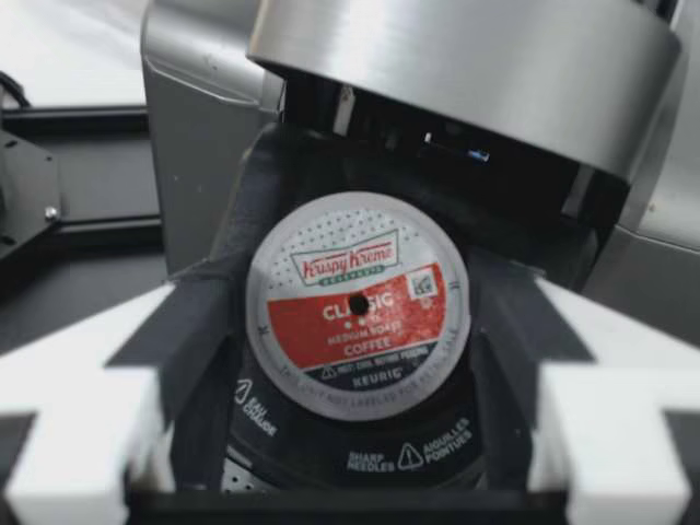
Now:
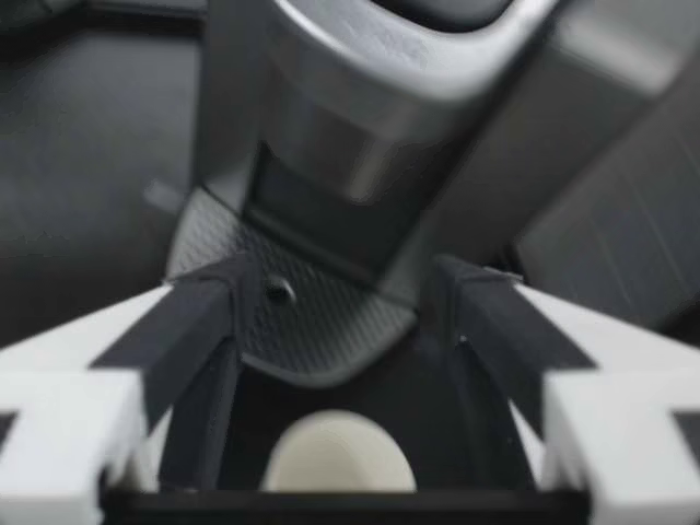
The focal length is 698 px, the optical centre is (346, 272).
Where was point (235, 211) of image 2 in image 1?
[249, 469]
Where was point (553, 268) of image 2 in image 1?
hidden
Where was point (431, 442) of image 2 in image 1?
out of view
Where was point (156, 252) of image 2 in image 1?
out of view
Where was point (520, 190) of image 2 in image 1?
hidden
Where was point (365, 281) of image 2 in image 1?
out of view
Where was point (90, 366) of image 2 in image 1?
on the gripper
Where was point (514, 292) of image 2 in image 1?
on the gripper
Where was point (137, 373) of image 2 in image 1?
on the gripper
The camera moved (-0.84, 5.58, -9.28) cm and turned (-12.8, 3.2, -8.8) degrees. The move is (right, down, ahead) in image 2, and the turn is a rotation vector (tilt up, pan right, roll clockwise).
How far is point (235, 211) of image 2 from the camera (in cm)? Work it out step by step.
In image 1: (249, 469)
Lens distortion: small
Without the rotation = (249, 469) rotated by (12.8, -3.2, 8.8) degrees = (196, 290)
Shift in y = 290 − 211 = 79 px
Pixels from centre = 290 − 272 = 18 px
Depth = (focal length × move down − pixels from centre × move ahead) / shift = (698 × 5.58 − 18 × (-9.28)) / 79 = (3894.84 − (-167.04)) / 79 = 4061.88 / 79 = 51.4 cm
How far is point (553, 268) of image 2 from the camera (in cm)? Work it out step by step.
In image 1: hidden, so can't triangulate
Estimated depth ≈ 61.8 cm
